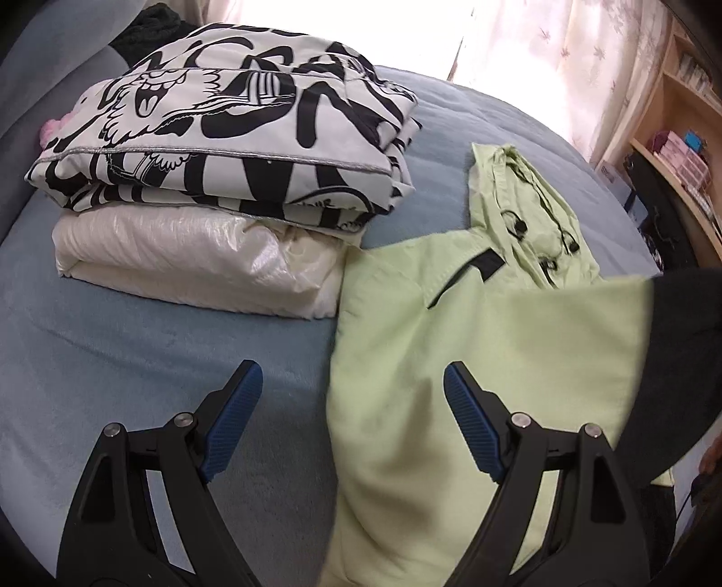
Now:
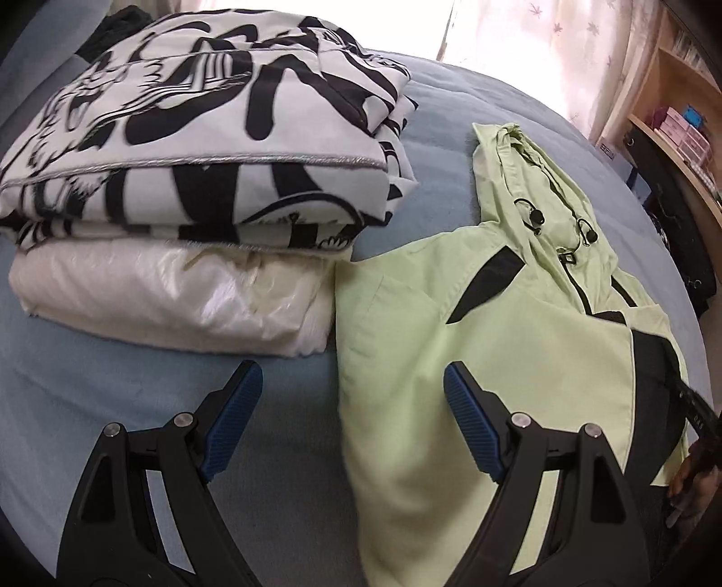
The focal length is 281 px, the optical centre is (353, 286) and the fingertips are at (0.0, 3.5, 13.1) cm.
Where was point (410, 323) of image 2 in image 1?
[399, 301]
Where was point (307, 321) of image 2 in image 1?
[323, 288]
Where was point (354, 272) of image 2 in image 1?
[361, 256]
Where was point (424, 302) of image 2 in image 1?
[411, 286]
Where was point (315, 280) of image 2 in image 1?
[333, 254]
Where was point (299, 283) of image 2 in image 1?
[322, 255]
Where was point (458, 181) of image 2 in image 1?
[452, 193]
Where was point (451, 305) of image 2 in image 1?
[438, 288]
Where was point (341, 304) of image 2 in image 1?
[347, 280]
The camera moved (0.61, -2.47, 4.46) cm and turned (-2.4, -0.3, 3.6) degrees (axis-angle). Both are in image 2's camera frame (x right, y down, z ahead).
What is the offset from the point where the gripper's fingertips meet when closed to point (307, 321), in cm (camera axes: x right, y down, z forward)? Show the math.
In image 1: (323, 288)
Lens distortion: small
Corrected for the turn = (323, 288) rotated by (2.4, 0.3, -3.6) degrees = (324, 278)
Shift in y = 278 − 321 = -43 px
Pixels from centre = 278 − 286 = -8 px
Depth = (focal length × move down − pixels from centre × move ahead) ÷ shift = (281 × (-2.47) − (-8) × 4.46) ÷ (-43) = (-694.07 − (-35.68)) ÷ (-43) = -658.39 ÷ (-43) = 15.3 cm
Right of the camera = (x − centre x) × depth ÷ focal length = (307 − 353) × 15.3 ÷ 281 = -2.5 cm
Down from the camera = (y − centre y) × depth ÷ focal length = (321 − 286) × 15.3 ÷ 281 = 1.9 cm
Offset = (right, down, depth) − fingertips = (-2.5, 1.9, 15.3) − (0.0, 3.5, 13.1) = (-2.5, -1.6, 2.2) cm
If I closed now, would that point be between the fingertips? no
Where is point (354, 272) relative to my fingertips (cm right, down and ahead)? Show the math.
In image 1: (361, 256)
Lens distortion: small
Corrected for the turn = (361, 256) rotated by (2.4, 0.3, -3.6) degrees = (360, 244)
Shift in y = 244 − 272 = -28 px
Pixels from centre = 244 − 286 = -42 px
Depth = (focal length × move down − pixels from centre × move ahead) ÷ shift = (281 × (-2.47) − (-42) × 4.46) ÷ (-28) = (-694.07 − (-187.32)) ÷ (-28) = -506.75 ÷ (-28) = 18.1 cm
Right of the camera = (x − centre x) × depth ÷ focal length = (354 − 353) × 18.1 ÷ 281 = 0.1 cm
Down from the camera = (y − centre y) × depth ÷ focal length = (272 − 286) × 18.1 ÷ 281 = -0.9 cm
Offset = (right, down, depth) − fingertips = (0.1, -0.9, 18.1) − (0.0, 3.5, 13.1) = (0.1, -4.4, 5.0) cm
If I closed now, would that point be between the fingertips? no
